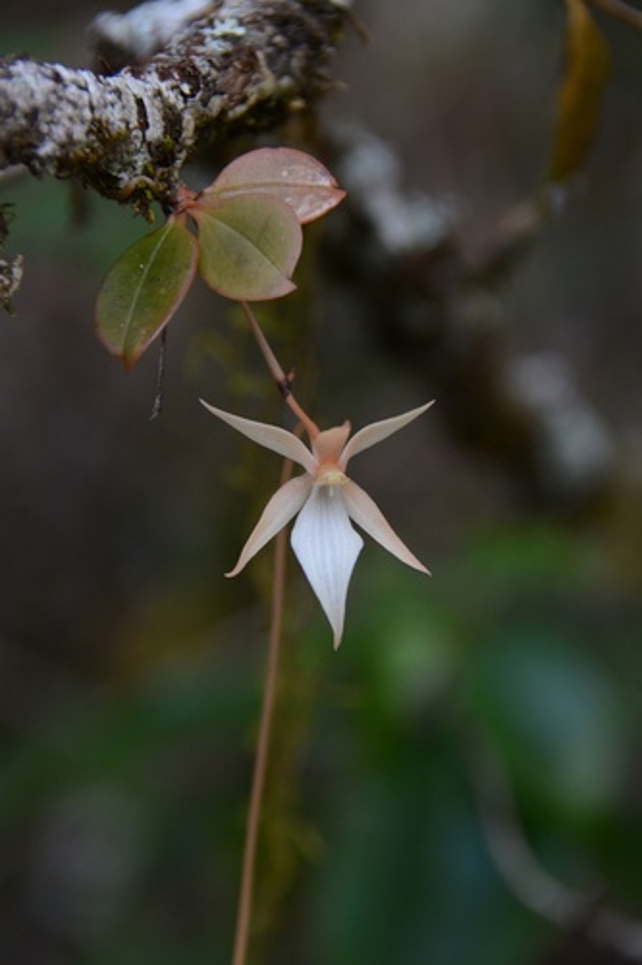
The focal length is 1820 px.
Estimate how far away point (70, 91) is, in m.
0.28
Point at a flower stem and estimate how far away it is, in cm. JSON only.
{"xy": [278, 373], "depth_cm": 30.6}
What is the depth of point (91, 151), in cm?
28.8
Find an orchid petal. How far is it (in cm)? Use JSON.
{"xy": [326, 551], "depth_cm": 29.5}
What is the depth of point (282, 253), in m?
0.30
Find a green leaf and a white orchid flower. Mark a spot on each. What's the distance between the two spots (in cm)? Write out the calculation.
Green leaf: pixel (145, 290), depth ≈ 29.9 cm
White orchid flower: pixel (322, 506), depth ≈ 29.9 cm
Offset in the image plane ≈ 4.6 cm
Depth offset = 29.9 - 29.9 = 0.0 cm
Straight-line distance = sqrt(offset in the image plane^2 + depth offset^2) = sqrt(4.6^2 + 0.0^2) = 4.6 cm
